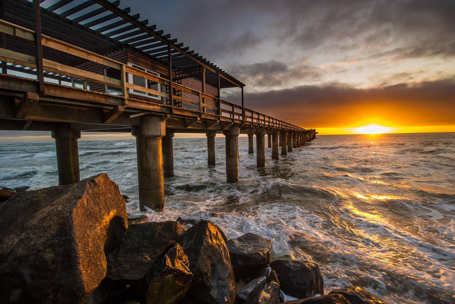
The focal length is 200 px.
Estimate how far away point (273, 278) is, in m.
3.666
